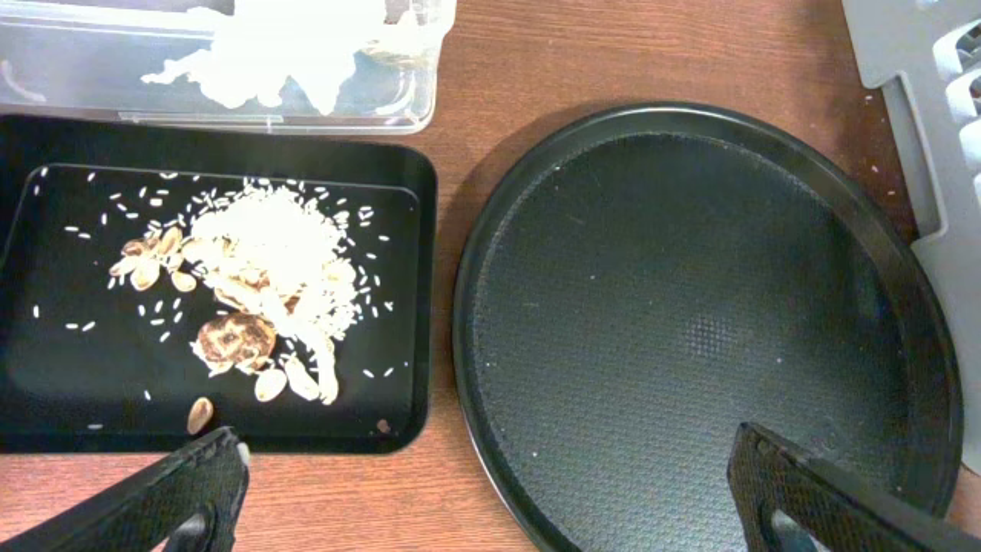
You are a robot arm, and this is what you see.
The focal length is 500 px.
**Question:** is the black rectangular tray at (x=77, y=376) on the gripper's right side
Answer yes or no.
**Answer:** no

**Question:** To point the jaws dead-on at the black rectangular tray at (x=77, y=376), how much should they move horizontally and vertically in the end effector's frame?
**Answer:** 0.241 metres to the left, 0.106 metres down

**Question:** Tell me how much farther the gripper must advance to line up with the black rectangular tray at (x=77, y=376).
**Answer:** 0.161 metres

